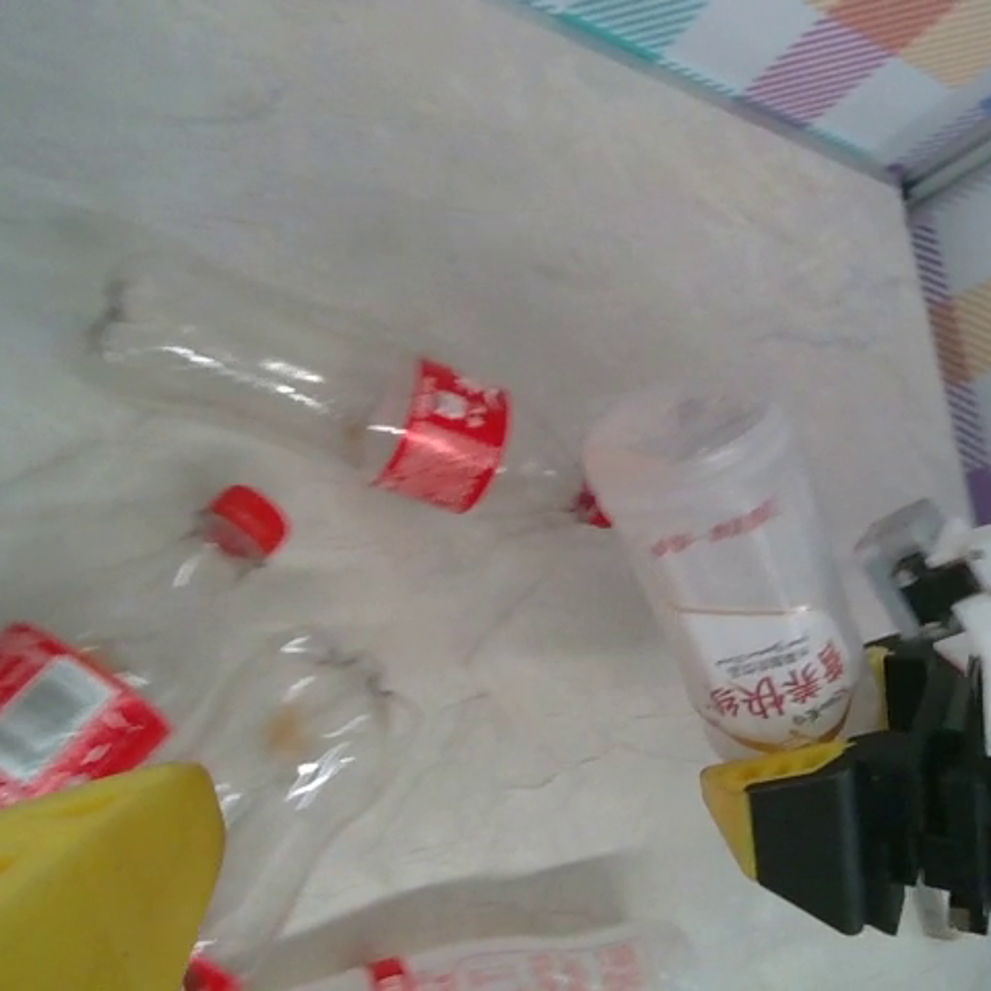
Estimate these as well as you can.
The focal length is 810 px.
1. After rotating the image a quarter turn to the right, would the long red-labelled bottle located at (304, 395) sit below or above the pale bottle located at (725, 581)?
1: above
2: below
1: above
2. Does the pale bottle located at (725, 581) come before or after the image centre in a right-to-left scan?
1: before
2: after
1: before
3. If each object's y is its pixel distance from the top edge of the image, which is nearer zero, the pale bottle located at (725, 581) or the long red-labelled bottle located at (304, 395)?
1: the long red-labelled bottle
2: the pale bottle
1: the long red-labelled bottle
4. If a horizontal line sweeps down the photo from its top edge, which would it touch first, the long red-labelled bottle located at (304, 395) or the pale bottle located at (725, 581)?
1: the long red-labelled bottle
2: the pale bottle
1: the long red-labelled bottle
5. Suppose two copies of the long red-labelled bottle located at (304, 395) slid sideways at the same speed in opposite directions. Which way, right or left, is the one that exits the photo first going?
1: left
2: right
1: left
